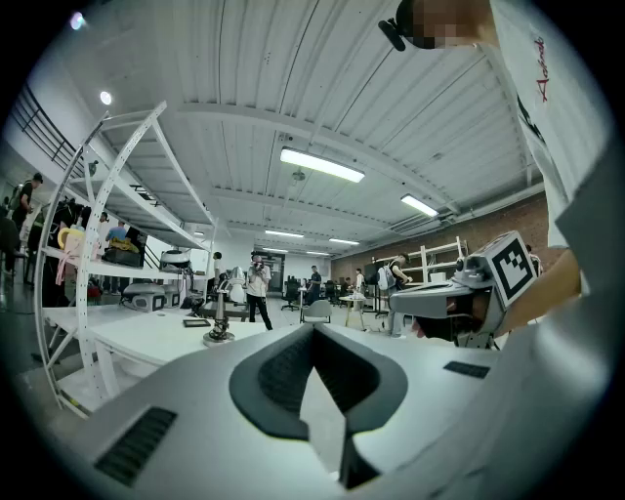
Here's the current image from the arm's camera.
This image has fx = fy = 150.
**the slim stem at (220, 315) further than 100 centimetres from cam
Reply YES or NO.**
NO

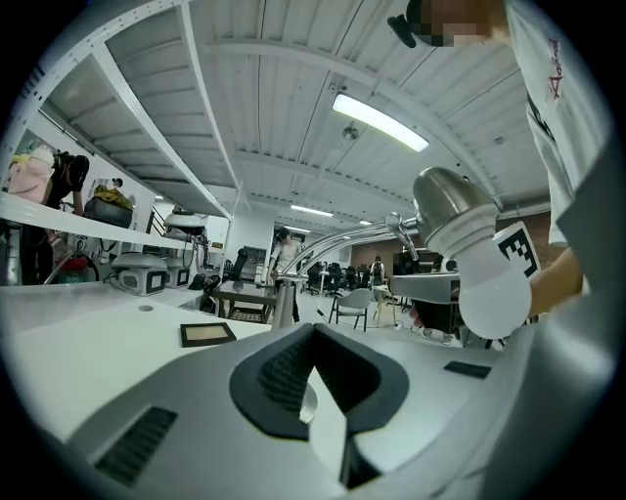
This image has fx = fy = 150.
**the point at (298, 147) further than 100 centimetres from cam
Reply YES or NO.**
YES

